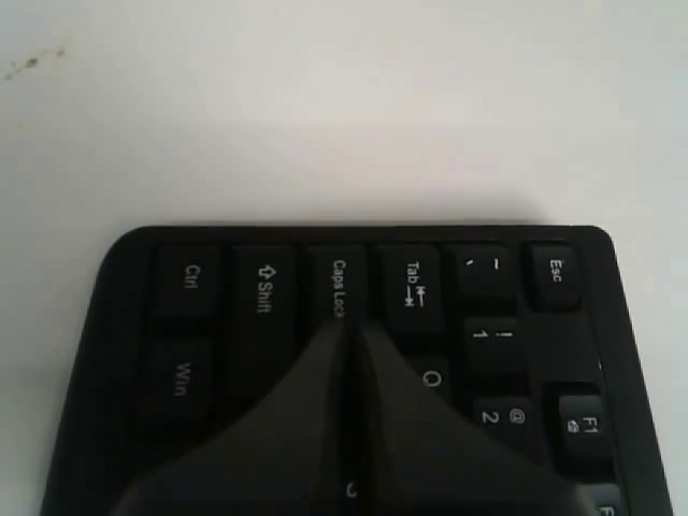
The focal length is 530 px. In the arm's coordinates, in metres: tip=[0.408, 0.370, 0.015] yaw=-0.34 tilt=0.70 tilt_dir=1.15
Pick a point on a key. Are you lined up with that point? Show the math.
Key: pixel (261, 333)
Going straight down, the gripper lands at: (341, 391)
Offset right in the picture ≈ -0.020 m
Offset up in the picture ≈ 0.013 m
Picture right, in the arm's axes = (cos(yaw), sin(yaw)) = (cos(-0.34), sin(-0.34)) = (0.943, -0.333)
Picture up, in the arm's axes = (-sin(yaw), cos(yaw)) = (0.333, 0.943)
Move = offset right × picture right + offset up × picture up = -0.020 × (0.943, -0.333) + 0.013 × (0.333, 0.943) = (-0.015, 0.019) m
Goal = tip + move = (0.408, 0.370) + (-0.015, 0.019) = (0.393, 0.389) m
Distance to move = √((-0.015)² + 0.019²) = 0.024 m
Lined up (within 0.02 m)? 0.024 ≥ 0.02, so no
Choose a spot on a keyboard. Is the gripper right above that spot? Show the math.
Keyboard: pixel (490, 332)
Going straight down, the gripper lands at: (341, 391)
Offset right in the picture ≈ 0.035 m
Offset up in the picture ≈ 0.014 m
Picture right, in the arm's axes = (cos(yaw), sin(yaw)) = (cos(-0.34), sin(-0.34)) = (0.943, -0.333)
Picture up, in the arm's axes = (-sin(yaw), cos(yaw)) = (0.333, 0.943)
Move = offset right × picture right + offset up × picture up = 0.035 × (0.943, -0.333) + 0.014 × (0.333, 0.943) = (0.038, 0.002) m
Goal = tip + move = (0.408, 0.370) + (0.038, 0.002) = (0.446, 0.372) m
Distance to move = √(0.038² + 0.002²) = 0.038 m
Lined up (within 0.02 m)? 0.038 ≥ 0.02, so no
